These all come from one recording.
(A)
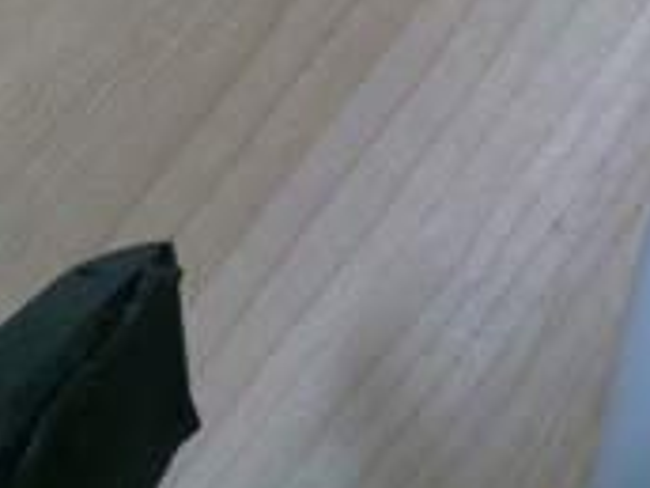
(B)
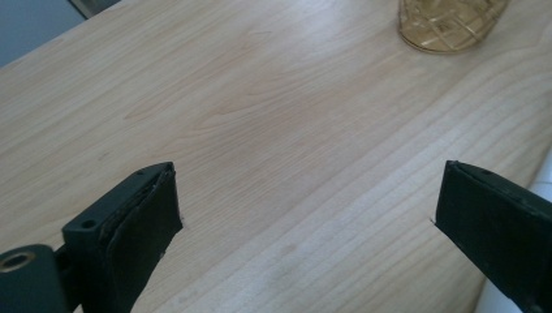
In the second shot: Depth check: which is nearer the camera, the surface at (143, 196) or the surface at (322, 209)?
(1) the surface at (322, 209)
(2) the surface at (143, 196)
2

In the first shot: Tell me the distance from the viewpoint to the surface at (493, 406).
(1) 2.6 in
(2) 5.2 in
2

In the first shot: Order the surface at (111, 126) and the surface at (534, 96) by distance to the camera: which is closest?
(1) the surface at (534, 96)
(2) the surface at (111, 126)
1

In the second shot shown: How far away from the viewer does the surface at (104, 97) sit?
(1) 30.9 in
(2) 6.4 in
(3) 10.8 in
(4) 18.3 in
3

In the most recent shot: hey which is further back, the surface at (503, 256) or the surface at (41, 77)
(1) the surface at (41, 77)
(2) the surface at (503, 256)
1

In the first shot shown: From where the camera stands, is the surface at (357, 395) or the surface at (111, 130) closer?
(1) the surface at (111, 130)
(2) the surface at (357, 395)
2

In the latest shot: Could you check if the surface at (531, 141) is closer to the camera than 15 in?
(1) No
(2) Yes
2

